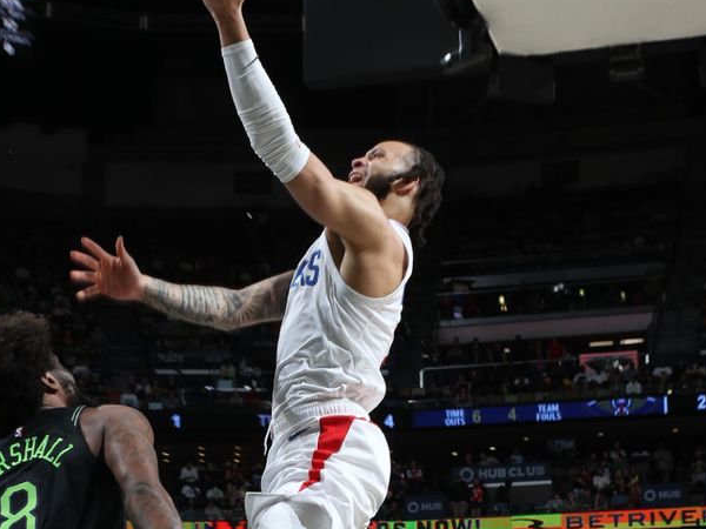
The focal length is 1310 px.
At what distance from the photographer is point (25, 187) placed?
98.7ft

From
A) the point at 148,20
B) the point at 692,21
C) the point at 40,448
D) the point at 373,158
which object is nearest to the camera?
the point at 40,448

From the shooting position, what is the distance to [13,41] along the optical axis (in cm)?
2329

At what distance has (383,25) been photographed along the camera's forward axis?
530 cm

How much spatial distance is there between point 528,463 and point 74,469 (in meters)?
21.6

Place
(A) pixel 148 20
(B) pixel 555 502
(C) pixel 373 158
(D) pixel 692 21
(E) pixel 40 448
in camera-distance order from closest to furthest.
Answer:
(E) pixel 40 448
(C) pixel 373 158
(D) pixel 692 21
(B) pixel 555 502
(A) pixel 148 20

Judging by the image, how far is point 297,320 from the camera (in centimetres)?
433

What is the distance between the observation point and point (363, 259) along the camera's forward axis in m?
4.15

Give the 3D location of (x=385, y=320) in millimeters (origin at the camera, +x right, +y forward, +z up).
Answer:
(106, 4306, -183)

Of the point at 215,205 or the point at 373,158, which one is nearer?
the point at 373,158

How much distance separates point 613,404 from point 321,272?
69.0 feet

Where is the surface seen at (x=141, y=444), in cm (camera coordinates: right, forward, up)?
(-59, 362, -50)

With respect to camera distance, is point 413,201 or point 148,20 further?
point 148,20

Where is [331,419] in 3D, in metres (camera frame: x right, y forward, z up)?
(-0.07, 4.15, -0.49)

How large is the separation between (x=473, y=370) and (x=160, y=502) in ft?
76.7

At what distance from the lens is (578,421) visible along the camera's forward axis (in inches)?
994

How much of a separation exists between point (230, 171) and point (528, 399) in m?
10.2

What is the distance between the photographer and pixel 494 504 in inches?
943

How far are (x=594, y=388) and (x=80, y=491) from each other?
72.7 ft

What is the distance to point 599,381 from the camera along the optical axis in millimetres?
25401

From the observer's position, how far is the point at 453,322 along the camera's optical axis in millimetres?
28899

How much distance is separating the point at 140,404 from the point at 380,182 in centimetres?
2131

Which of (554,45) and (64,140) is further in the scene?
(64,140)
